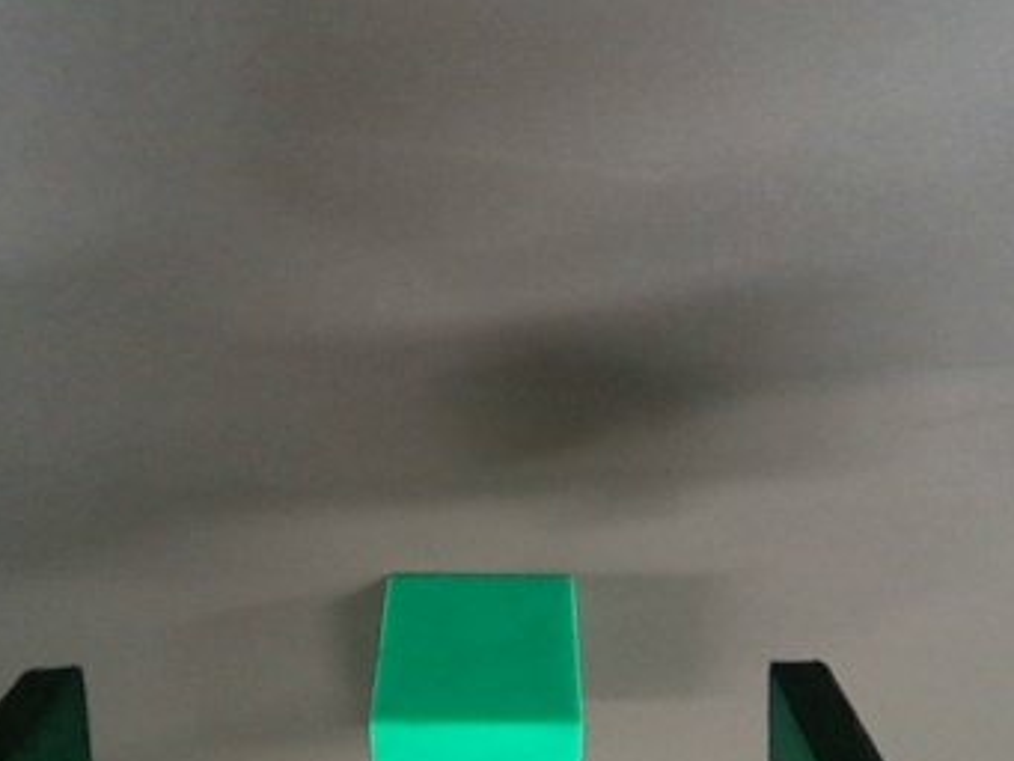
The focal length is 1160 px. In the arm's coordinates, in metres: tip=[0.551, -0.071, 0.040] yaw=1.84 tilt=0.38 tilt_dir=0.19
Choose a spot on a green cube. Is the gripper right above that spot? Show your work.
Green cube: at (477, 726)
Going straight down, the gripper lands at: (452, 452)
Offset right in the picture: about 0.005 m
Offset up in the picture: about -0.032 m
Picture right, in the arm's axes = (cos(yaw), sin(yaw)) = (cos(1.84), sin(1.84)) = (-0.266, 0.964)
Picture up, in the arm's axes = (-sin(yaw), cos(yaw)) = (-0.964, -0.266)
Move = offset right * picture right + offset up * picture up = 0.005 * (-0.266, 0.964) + (-0.032) * (-0.964, -0.266) = (0.030, 0.013) m
New position = tip + move = (0.551, -0.071) + (0.030, 0.013) = (0.581, -0.058) m
Distance to move = sqrt(0.030^2 + 0.013^2) = 0.033 m
Lined up (within 0.02 m)? 0.033 >= 0.02, so no
